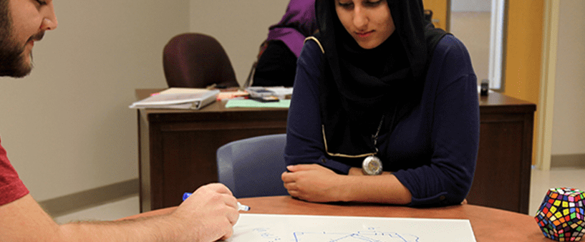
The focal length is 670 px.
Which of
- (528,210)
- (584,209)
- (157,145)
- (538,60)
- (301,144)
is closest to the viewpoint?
(584,209)

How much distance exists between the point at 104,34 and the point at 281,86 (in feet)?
4.03

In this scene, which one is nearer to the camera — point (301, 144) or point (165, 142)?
point (301, 144)

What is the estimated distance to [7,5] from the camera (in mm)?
1113

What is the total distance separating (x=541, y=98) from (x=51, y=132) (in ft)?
11.5

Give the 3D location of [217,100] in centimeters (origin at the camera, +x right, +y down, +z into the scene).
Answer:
(-36, -10, 326)

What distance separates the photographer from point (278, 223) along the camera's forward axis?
136cm

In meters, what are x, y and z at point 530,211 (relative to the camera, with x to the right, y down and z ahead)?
(1.46, 0.56, 4.01)

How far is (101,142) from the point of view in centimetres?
424

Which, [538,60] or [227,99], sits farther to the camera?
[538,60]

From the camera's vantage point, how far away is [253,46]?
5.01 metres

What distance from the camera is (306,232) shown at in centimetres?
130

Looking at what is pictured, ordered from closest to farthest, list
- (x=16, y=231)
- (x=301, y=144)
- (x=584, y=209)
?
(x=16, y=231)
(x=584, y=209)
(x=301, y=144)

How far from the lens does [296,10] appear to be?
3985 millimetres

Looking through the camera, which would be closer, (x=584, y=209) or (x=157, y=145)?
(x=584, y=209)

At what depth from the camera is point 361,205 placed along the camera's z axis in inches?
59.7

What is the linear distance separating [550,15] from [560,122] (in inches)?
33.1

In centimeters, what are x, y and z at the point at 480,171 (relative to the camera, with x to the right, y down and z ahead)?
(90, 24, 314)

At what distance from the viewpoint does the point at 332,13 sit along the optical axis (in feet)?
5.76

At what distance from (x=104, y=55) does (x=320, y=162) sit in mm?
2831

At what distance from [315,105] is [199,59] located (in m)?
2.37

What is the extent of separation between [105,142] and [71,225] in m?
3.28

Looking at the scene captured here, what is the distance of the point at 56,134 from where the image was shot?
3.93m
